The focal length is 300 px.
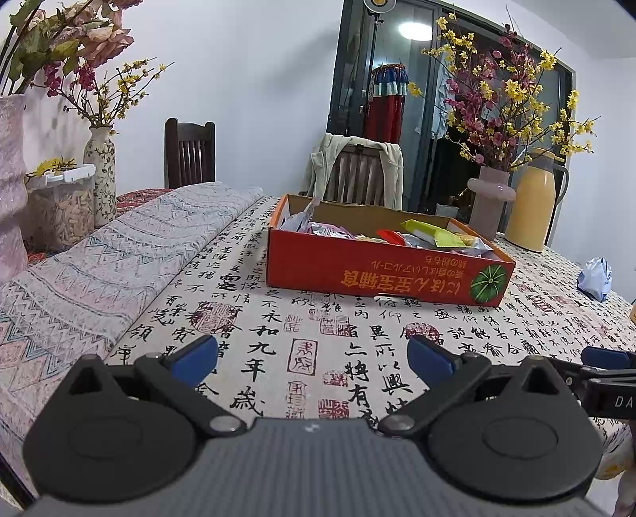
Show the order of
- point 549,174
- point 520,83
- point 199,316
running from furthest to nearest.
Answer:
point 549,174, point 520,83, point 199,316

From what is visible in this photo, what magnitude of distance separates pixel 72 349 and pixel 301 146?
2.057 meters

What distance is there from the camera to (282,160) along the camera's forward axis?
6.626ft

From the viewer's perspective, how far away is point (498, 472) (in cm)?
3.7

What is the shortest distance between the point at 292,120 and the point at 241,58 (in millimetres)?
603

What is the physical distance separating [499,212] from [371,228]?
1.545ft

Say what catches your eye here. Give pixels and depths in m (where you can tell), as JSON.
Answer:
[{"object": "clear container", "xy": [60, 211]}, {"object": "red cardboard box", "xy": [382, 271], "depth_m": 0.337}, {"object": "folded patterned runner", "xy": [99, 271], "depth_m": 0.306}]

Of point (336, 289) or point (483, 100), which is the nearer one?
point (336, 289)

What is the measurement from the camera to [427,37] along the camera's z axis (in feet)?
5.832

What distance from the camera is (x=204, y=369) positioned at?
11.8 cm

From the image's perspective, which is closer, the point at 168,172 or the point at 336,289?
the point at 336,289

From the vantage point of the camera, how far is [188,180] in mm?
1073

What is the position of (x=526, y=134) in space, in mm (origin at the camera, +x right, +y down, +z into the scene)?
(582, -352, 596)

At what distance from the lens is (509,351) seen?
270mm

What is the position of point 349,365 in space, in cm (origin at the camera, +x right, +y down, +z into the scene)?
(3.1, 8.6, 24.1)

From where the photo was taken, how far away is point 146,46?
23.41 inches

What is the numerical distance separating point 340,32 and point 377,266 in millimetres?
2234

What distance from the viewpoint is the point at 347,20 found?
5.576 feet
